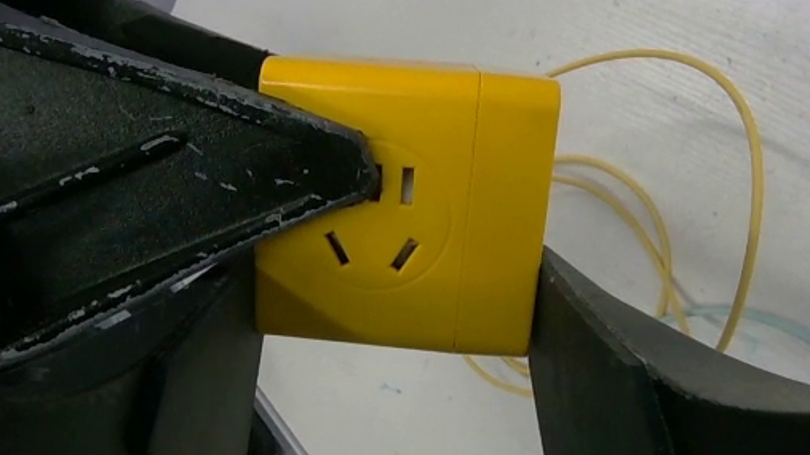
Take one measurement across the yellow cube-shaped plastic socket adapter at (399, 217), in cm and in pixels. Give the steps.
Actual size ≈ 5.6 cm
Edge pixels: (390, 343), (412, 65)
Size in the image = √((412 − 390)² + (343 − 65)²) = 279 px
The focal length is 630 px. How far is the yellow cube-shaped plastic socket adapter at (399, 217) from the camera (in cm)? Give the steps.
Depth = focal length × actual size / size in the image = 630 × 5.6 / 279 = 12.6 cm
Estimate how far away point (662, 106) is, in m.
0.294
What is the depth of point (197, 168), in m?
0.113
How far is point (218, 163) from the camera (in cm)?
11.3
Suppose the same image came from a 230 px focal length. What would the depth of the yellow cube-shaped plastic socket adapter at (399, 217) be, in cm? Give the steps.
Depth = focal length × actual size / size in the image = 230 × 5.6 / 279 = 4.6 cm
